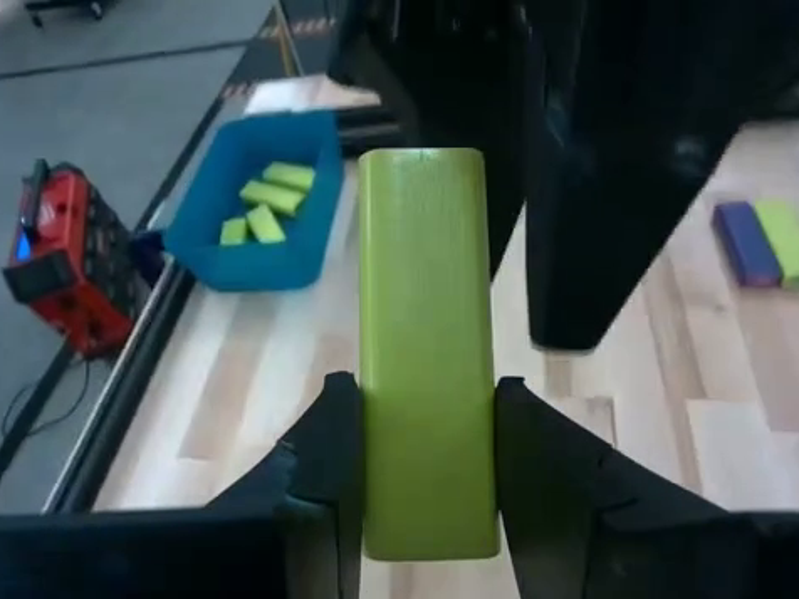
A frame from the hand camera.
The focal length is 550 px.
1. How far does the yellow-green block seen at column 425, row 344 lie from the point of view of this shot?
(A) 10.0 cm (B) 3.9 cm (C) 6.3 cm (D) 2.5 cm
(A) 10.0 cm
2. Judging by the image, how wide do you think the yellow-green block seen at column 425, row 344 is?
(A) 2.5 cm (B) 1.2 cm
(A) 2.5 cm
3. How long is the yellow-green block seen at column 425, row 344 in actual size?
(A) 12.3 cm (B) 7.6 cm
(B) 7.6 cm
